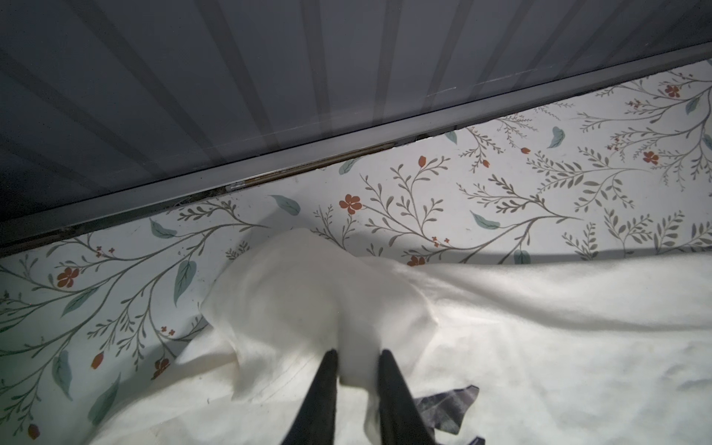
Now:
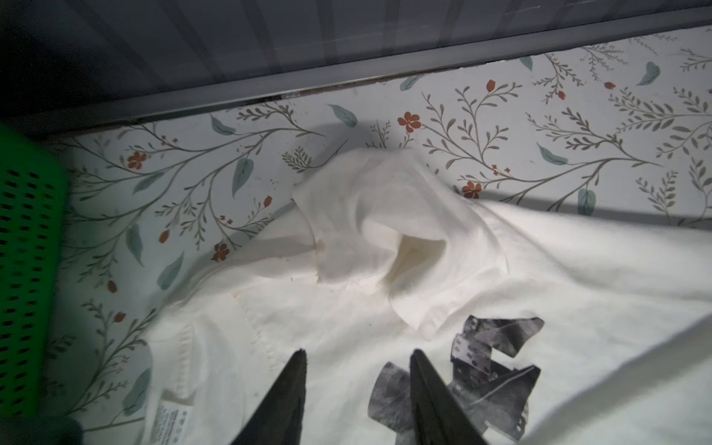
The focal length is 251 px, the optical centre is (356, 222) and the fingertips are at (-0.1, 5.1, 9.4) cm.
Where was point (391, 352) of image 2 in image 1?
out of view
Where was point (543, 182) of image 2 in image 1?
[481, 248]
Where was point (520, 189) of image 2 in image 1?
[461, 258]
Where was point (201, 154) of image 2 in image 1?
[140, 261]
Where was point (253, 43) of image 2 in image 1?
[191, 144]
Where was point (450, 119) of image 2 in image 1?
[389, 197]
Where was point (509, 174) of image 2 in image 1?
[449, 244]
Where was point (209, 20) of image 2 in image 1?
[140, 134]
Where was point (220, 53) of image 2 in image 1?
[157, 156]
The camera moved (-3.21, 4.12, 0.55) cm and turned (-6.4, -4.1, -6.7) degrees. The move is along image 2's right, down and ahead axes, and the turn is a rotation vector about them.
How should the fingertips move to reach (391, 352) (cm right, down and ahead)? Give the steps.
In image 1: out of view, so can't triangulate
Depth ~ 18.3 cm
Right of the camera ~ 2.5 cm
Down from the camera ~ 8.8 cm
From the fingertips = (right, down, depth) - fingertips = (2.5, 8.8, 18.3) - (-0.1, 5.1, 9.4) = (2.6, 3.7, 8.9) cm
Between the fingers? no
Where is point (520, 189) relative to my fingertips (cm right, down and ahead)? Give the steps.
In image 1: (461, 258)
Lens distortion: small, but non-square pixels can throw off triangulation
Depth ~ 20.4 cm
Right of the camera ~ 13.4 cm
Down from the camera ~ -2.5 cm
From the fingertips = (right, down, depth) - fingertips = (13.4, -2.5, 20.4) - (-0.1, 5.1, 9.4) = (13.5, -7.6, 11.0) cm
Between the fingers? no
